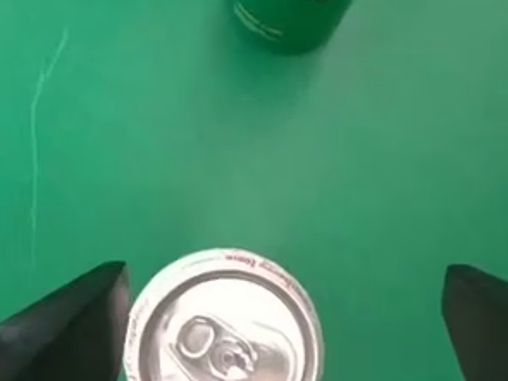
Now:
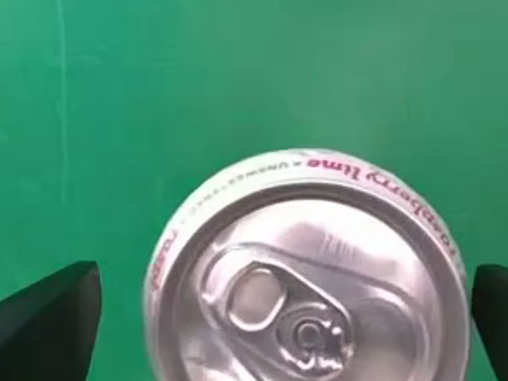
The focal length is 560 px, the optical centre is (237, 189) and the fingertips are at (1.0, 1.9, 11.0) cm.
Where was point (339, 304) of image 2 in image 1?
[244, 339]
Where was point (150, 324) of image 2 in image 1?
[132, 358]
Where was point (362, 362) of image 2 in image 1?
[258, 375]
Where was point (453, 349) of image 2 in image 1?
[311, 365]
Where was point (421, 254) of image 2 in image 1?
[291, 310]
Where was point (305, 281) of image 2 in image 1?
[225, 327]
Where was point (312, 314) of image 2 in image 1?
[229, 346]
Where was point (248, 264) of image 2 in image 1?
[192, 317]
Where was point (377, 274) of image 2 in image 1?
[267, 322]
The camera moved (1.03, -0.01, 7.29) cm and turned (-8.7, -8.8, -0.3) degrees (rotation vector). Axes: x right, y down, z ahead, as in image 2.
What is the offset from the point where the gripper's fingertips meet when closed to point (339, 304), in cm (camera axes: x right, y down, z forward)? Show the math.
In image 1: (244, 339)
Lens distortion: small
Corrected for the turn = (244, 339) rotated by (8.7, 8.8, 0.3) degrees = (329, 252)
Disparity in y = 252 − 304 = -52 px
Pixels from centre = 252 − 189 = 63 px
Depth = (focal length × move down − pixels from centre × move ahead) ÷ disparity = (560 × (-0.01) − 63 × 7.29) ÷ (-52) = (-5.6 − 459.27) ÷ (-52) = -464.87 ÷ (-52) = 8.9 cm
Right of the camera = (x − centre x) × depth ÷ focal length = (339 − 237) × 8.9 ÷ 560 = 1.6 cm
Down from the camera = (y − centre y) × depth ÷ focal length = (304 − 189) × 8.9 ÷ 560 = 1.8 cm
Offset = (right, down, depth) − fingertips = (1.6, 1.8, 8.9) − (1.0, 1.9, 11.0) = (0.6, -0.1, -2.1) cm
Would the fingertips close on that exact spot? yes
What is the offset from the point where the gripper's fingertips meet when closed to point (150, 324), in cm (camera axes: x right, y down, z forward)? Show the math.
In image 1: (132, 358)
Lens distortion: small
Corrected for the turn = (132, 358) rotated by (8.7, 8.8, 0.3) degrees = (221, 266)
Disparity in x = 221 − 150 = 71 px
Pixels from centre = 221 − 237 = -16 px
Depth = (focal length × move right − pixels from centre × move ahead) ÷ disparity = (560 × 1.03 − (-16) × 7.29) ÷ 71 = (576.8 − (-116.64)) ÷ 71 = 693.44 ÷ 71 = 9.8 cm
Right of the camera = (x − centre x) × depth ÷ focal length = (150 − 237) × 9.8 ÷ 560 = -1.5 cm
Down from the camera = (y − centre y) × depth ÷ focal length = (324 − 189) × 9.8 ÷ 560 = 2.4 cm
Offset = (right, down, depth) − fingertips = (-1.5, 2.4, 9.8) − (1.0, 1.9, 11.0) = (-2.5, 0.5, -1.2) cm
Would the fingertips close on that exact spot? maybe
